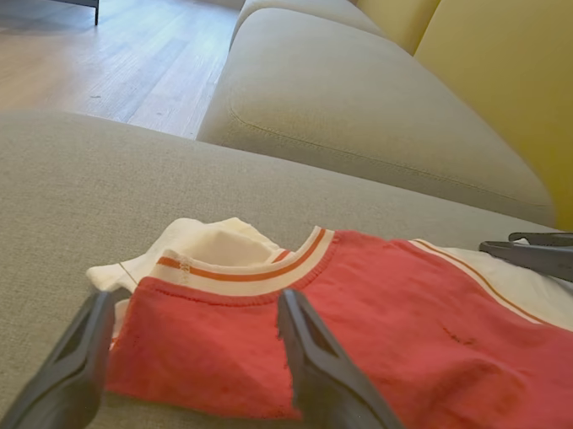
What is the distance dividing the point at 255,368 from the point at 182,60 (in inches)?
68.20

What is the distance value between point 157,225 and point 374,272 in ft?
0.474

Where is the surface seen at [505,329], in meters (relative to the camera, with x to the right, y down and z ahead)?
(0.122, 0.066, 0.260)

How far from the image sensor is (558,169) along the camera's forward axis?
2.447ft

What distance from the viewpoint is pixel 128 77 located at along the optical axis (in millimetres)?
1385

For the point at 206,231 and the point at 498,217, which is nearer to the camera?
the point at 206,231

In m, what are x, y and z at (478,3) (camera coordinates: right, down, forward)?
(0.459, -0.518, 1.144)

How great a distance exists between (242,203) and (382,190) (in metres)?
0.169

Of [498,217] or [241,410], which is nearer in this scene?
[241,410]

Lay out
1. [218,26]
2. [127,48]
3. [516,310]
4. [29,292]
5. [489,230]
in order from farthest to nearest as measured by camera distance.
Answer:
[218,26], [127,48], [489,230], [516,310], [29,292]

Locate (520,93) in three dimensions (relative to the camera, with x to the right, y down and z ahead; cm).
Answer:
(43.1, -22.7, 89.1)

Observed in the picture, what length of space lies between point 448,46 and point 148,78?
93.6 centimetres

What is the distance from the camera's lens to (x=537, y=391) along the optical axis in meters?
0.220

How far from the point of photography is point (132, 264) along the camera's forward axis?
0.220 meters

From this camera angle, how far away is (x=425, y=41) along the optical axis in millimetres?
1361

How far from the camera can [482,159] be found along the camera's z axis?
2.275 ft

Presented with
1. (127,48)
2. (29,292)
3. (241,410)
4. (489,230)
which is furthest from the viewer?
(127,48)

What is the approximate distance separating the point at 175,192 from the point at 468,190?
47.8 centimetres

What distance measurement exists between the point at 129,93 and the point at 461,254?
124.1 cm

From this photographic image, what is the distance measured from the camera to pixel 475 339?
9.88 inches

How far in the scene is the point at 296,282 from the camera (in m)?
0.235

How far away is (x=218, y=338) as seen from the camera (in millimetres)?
174

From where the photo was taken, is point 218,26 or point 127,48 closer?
point 127,48
